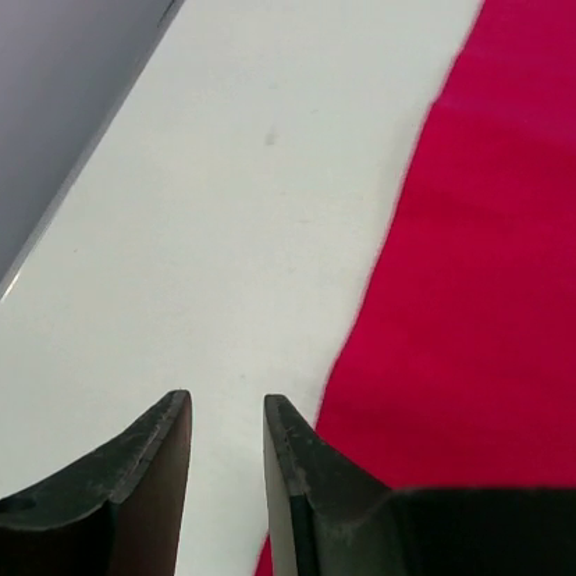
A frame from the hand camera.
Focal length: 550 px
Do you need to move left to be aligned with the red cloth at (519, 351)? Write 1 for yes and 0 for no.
0
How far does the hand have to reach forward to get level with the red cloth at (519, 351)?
About 3.9 cm
